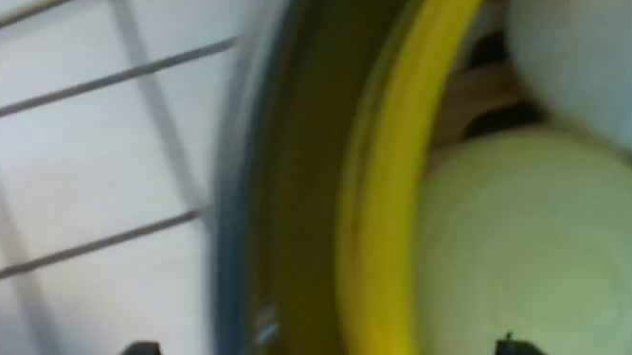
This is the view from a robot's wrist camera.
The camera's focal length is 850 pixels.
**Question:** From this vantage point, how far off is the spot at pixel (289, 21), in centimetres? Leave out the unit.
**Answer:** 12.7

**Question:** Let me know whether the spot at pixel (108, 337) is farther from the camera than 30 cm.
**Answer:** no

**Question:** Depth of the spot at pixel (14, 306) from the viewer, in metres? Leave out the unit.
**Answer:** 0.195

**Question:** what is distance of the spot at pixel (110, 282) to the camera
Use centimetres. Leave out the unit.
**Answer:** 19.5

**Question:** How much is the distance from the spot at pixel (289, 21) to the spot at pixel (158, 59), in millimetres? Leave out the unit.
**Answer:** 74

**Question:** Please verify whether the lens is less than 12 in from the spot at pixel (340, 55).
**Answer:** yes

